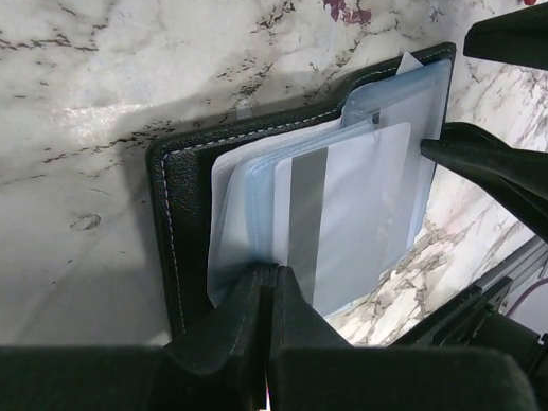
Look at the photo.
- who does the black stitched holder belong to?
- i can't tell who owns it from the photo.
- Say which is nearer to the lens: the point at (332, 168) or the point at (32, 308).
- The point at (32, 308)
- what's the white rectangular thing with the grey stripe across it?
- a card with a magnetic stripe
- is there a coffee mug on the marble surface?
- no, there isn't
